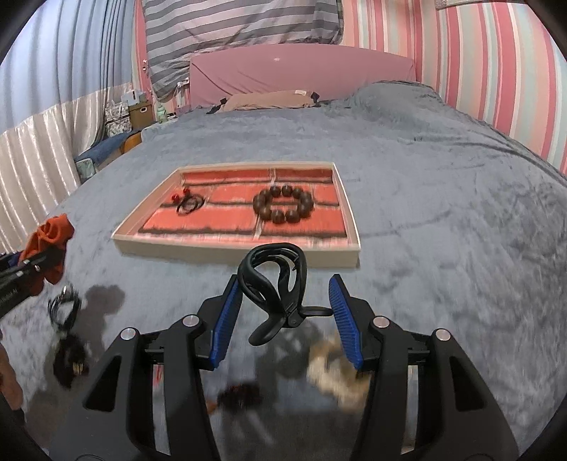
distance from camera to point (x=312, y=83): 5 ft
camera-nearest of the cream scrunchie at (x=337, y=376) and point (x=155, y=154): the cream scrunchie at (x=337, y=376)
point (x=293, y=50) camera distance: 4 ft
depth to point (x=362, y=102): 4 ft
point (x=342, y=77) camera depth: 5 ft
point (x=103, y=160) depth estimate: 4 ft
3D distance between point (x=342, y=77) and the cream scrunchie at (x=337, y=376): 6 ft
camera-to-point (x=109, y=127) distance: 5 ft
